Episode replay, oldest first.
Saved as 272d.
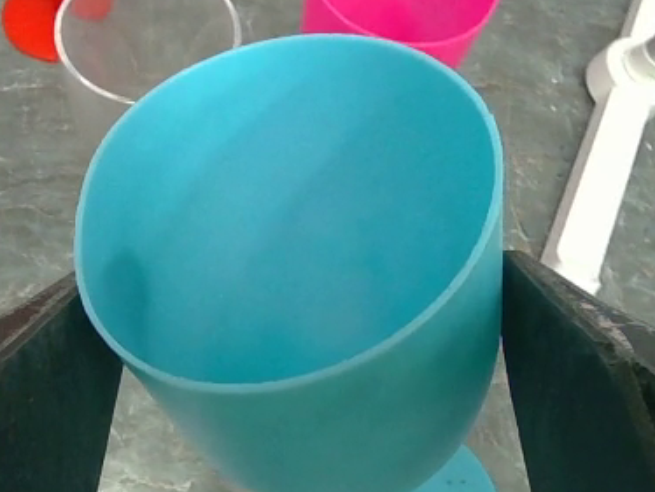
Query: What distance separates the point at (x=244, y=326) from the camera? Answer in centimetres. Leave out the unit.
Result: 17.0
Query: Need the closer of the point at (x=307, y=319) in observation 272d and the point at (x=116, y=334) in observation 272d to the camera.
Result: point at (x=116, y=334) in observation 272d
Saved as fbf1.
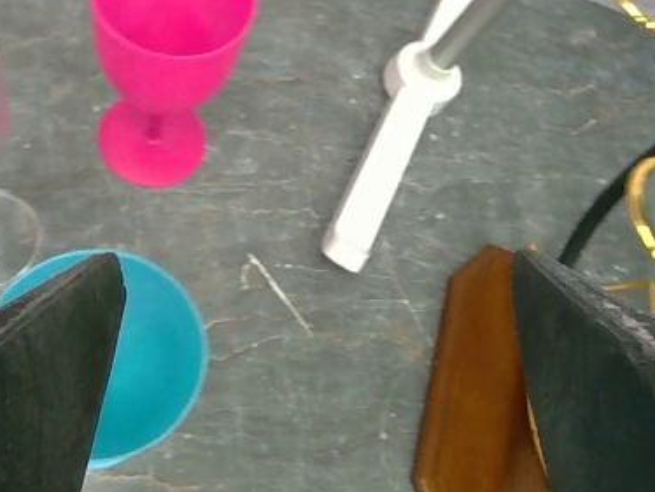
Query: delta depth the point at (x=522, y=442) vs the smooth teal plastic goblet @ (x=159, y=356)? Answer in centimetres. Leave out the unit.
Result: 17.5
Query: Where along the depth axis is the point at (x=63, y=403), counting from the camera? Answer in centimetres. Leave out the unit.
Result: 11.9
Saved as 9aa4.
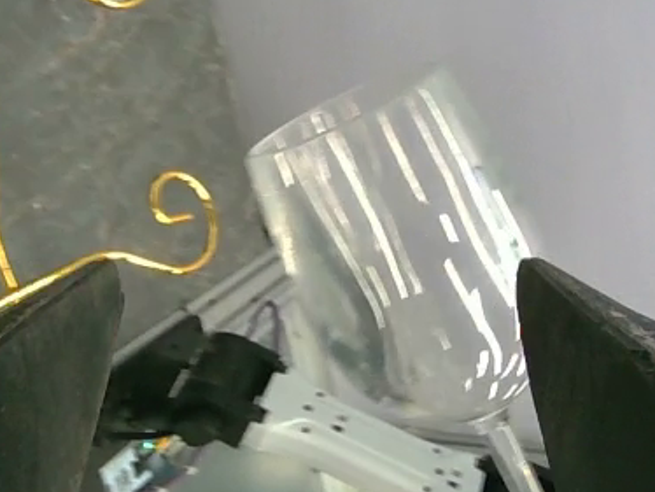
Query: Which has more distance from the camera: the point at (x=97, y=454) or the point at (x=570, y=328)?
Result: point at (x=97, y=454)
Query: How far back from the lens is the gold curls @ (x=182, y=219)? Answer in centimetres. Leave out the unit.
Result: 69.0
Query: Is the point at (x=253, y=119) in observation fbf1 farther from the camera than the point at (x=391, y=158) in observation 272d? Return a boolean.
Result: True
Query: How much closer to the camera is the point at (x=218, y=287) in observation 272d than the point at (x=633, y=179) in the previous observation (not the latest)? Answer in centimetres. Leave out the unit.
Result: 7.6
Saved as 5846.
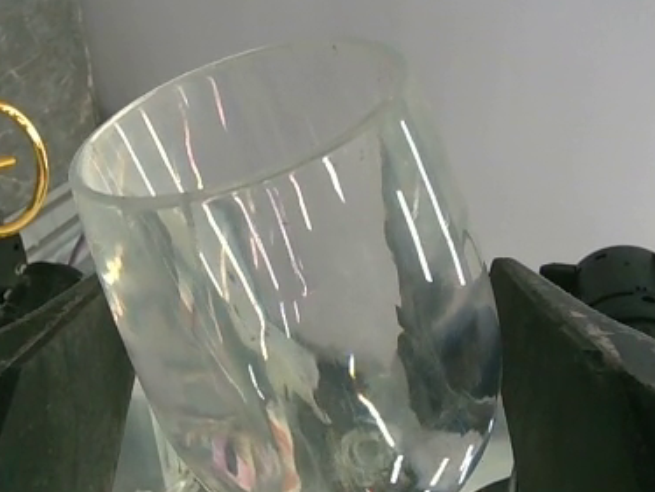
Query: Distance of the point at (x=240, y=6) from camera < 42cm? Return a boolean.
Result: False
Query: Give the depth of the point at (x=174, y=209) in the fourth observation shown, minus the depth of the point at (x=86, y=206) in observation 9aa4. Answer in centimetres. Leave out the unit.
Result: -51.5
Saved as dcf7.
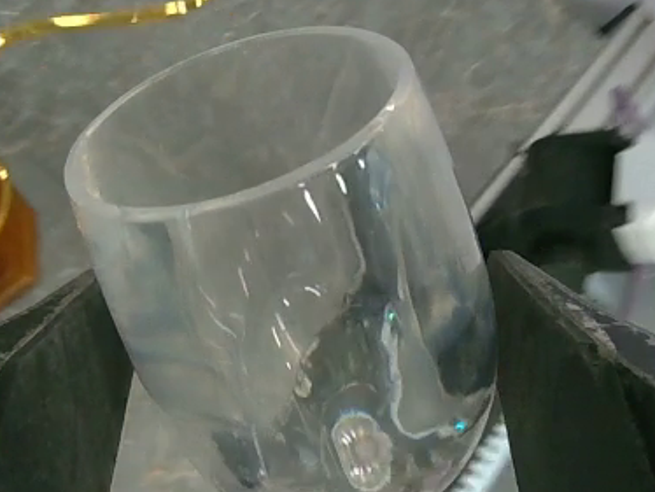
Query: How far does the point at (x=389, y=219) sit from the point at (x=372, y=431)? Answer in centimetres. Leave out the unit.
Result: 3.7
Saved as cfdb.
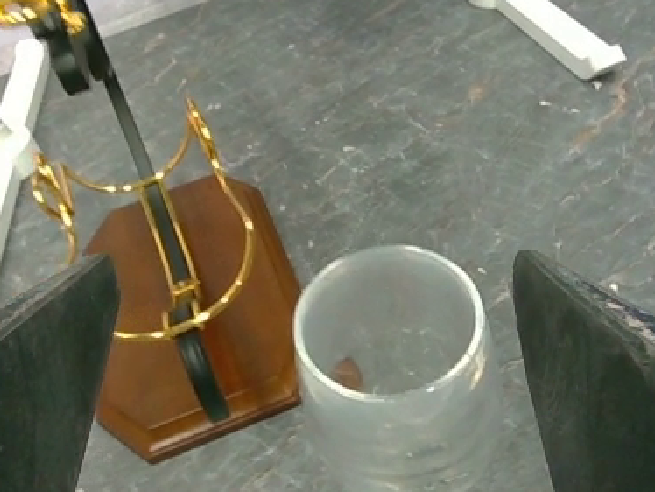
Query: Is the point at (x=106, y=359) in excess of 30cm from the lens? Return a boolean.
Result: False
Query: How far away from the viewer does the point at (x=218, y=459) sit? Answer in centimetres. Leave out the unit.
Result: 38.7
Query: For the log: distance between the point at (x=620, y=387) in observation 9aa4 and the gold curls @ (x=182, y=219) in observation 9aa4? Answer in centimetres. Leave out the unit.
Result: 62.4
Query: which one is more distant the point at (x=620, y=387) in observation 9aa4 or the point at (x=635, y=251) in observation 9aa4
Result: point at (x=635, y=251) in observation 9aa4
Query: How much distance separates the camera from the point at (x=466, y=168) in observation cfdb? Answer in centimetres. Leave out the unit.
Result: 50.2
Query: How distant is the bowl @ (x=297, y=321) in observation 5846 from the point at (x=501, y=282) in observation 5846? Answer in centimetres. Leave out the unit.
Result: 4.7
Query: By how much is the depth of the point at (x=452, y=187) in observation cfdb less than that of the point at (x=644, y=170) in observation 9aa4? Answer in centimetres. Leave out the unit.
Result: 19.1
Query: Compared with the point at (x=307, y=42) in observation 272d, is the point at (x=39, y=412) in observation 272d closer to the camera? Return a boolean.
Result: True
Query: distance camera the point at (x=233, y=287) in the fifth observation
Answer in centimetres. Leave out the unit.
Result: 10.2
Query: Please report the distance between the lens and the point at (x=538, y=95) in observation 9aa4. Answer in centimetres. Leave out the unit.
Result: 70.0
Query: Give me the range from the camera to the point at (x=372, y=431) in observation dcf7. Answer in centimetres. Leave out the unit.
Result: 11.8
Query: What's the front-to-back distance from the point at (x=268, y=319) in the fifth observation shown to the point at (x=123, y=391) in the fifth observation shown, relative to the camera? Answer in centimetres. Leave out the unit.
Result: 3.1
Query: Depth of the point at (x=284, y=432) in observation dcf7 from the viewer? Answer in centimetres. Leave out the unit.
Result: 11.5
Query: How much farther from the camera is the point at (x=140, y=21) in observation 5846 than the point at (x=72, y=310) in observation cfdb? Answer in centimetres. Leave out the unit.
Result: 60.4
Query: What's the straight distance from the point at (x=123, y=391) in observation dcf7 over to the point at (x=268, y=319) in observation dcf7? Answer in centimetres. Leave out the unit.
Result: 4.7
